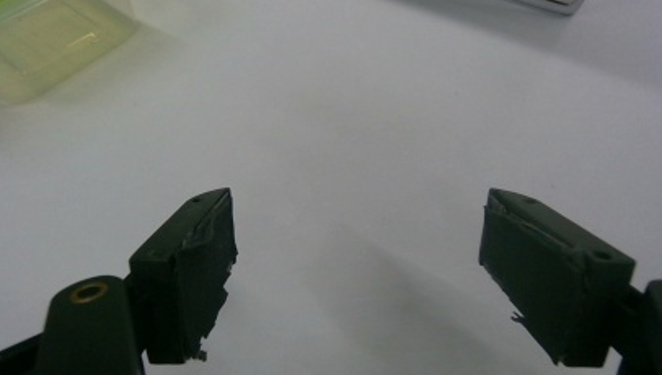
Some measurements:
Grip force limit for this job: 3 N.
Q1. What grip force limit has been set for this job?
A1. 3 N

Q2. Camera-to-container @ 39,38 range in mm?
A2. Around 200 mm.

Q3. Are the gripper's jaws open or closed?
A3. The gripper's jaws are open.

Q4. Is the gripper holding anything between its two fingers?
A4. No, nothing

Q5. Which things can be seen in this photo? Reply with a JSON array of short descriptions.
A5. ["two dark gripper fingers", "pale translucent plastic container", "shiny silvery object at the top edge", "white surface"]

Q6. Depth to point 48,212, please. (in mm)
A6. Around 147 mm.

